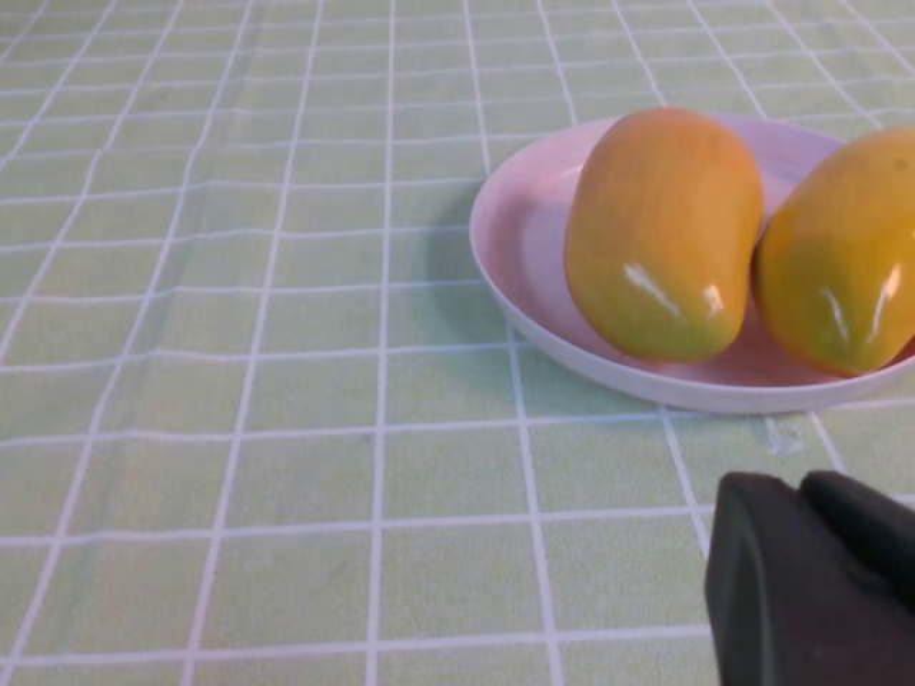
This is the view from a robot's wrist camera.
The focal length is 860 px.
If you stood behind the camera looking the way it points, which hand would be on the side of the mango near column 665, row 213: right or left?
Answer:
Right.
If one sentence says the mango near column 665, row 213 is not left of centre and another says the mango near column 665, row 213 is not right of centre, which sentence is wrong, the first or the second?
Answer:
The second.
